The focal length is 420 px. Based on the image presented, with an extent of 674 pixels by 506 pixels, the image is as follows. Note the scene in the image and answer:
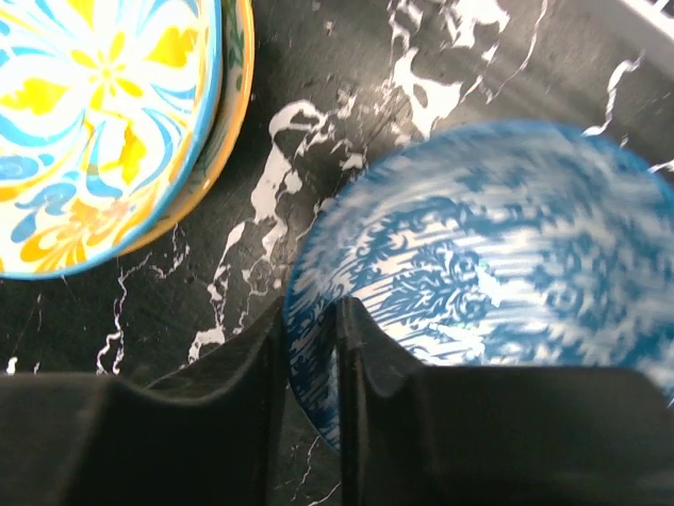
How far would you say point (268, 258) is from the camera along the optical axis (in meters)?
0.177

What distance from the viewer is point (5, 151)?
0.456 ft

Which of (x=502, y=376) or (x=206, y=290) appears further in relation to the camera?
(x=206, y=290)

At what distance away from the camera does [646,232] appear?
0.478 feet

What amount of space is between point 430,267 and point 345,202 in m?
0.043

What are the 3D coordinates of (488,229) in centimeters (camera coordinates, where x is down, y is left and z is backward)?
(-0.9, -5.7, -15.8)

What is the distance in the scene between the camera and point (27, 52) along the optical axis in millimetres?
142

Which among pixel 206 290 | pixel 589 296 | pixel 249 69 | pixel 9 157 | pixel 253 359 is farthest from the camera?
pixel 206 290

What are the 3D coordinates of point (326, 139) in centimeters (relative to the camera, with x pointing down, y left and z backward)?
(-4.5, 0.4, -16.5)

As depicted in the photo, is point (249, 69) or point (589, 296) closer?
point (249, 69)

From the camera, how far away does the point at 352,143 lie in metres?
0.164

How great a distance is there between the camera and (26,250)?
114mm

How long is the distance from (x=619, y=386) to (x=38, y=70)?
0.597 ft

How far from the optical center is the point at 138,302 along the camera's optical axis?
185 millimetres

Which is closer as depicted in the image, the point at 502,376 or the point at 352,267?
the point at 502,376

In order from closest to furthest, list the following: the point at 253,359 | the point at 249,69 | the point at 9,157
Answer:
the point at 253,359 < the point at 249,69 < the point at 9,157

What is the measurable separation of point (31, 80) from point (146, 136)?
0.045 m

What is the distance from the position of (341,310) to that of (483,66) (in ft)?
0.347

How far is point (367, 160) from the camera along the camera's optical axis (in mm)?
165

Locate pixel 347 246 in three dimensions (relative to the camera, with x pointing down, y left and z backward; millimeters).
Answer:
(-2, -4, -150)

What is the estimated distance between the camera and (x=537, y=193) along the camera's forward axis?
5.76 inches

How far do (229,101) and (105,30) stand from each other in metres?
0.068

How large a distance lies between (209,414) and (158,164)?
0.377 ft
